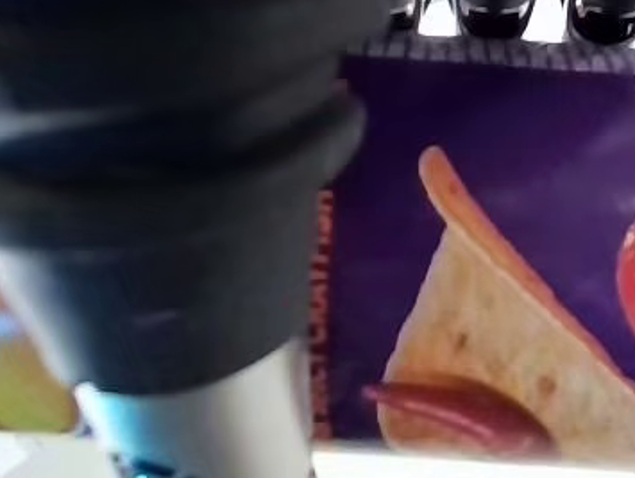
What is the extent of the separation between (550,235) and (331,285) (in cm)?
3.4

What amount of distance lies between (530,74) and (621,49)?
20mm

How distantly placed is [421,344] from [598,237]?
3.1cm

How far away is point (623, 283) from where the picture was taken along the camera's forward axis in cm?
7.6

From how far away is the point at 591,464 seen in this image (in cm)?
8.5

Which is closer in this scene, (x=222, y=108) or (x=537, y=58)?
(x=222, y=108)

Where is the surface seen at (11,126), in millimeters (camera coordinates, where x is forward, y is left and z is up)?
(49, 25, 9)

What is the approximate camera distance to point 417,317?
0.273 ft

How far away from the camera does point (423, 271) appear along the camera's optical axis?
81mm

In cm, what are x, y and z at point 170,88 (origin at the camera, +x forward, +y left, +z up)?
(4.7, 1.2, 1.2)

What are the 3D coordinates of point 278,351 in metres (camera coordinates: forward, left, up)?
(0.067, 0.005, -0.014)

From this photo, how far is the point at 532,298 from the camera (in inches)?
3.12

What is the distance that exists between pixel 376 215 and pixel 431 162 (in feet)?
0.04

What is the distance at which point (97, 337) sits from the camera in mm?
61

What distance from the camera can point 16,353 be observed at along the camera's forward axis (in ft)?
0.30

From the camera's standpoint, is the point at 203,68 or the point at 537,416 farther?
the point at 537,416

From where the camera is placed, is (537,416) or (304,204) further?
(537,416)

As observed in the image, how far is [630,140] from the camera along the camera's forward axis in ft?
0.24

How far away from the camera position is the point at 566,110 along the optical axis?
0.07m

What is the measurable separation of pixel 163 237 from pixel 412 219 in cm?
3.9

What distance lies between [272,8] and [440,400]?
64mm
